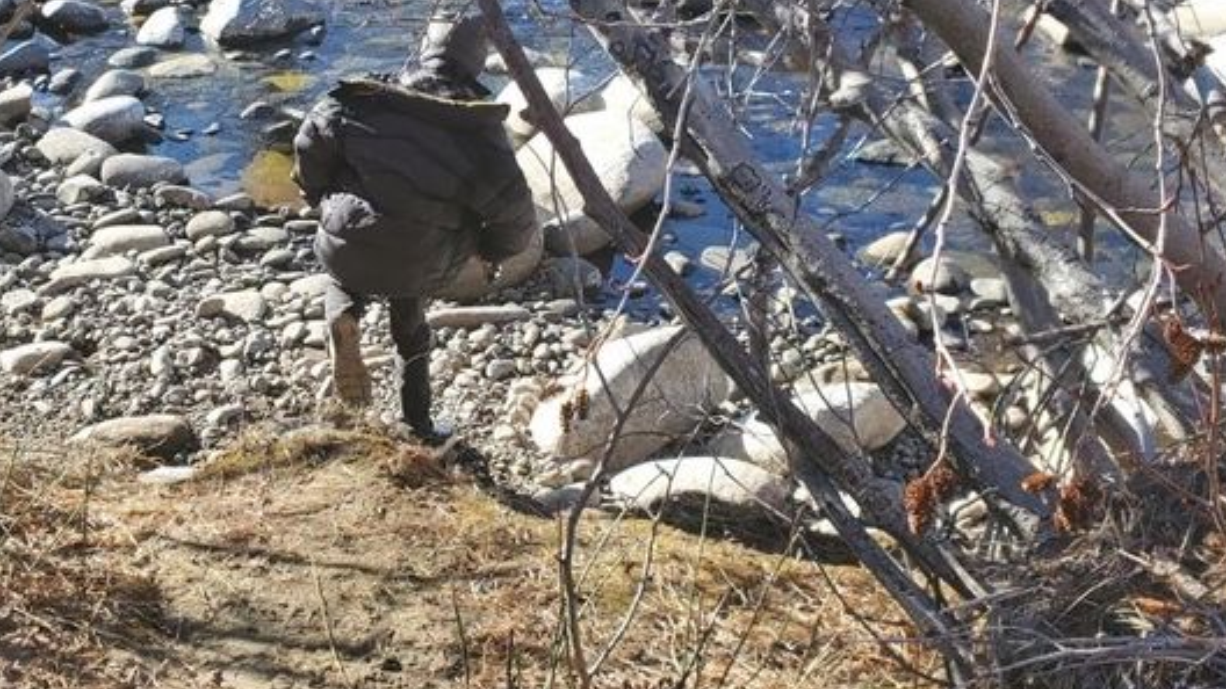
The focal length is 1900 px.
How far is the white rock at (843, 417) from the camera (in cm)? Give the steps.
Opposite edges: (809, 384), (881, 448)
Real size ≈ 31.8 cm
Apparent size = √((881 - 809)² + (448 - 384)²) = 96 px
Distance = focal length · real size / apparent size = 1900 · 31.8 / 96 = 629.4 cm
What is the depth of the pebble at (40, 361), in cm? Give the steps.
Opposite edges: (0, 365), (73, 351)
Real size ≈ 26.5 cm
Apparent size = √((73 - 0)² + (365 - 351)²) = 74 px
Distance = focal length · real size / apparent size = 1900 · 26.5 / 74 = 680.4 cm
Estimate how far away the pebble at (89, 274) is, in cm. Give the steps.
Opposite edges: (42, 287), (136, 266)
Real size ≈ 38.4 cm
Apparent size = √((136 - 42)² + (287 - 266)²) = 96 px
Distance = focal length · real size / apparent size = 1900 · 38.4 / 96 = 760.0 cm
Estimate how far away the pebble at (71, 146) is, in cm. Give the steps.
Opposite edges: (45, 131), (111, 155)
Real size ≈ 32.6 cm
Apparent size = √((111 - 45)² + (155 - 131)²) = 70 px
Distance = focal length · real size / apparent size = 1900 · 32.6 / 70 = 884.9 cm
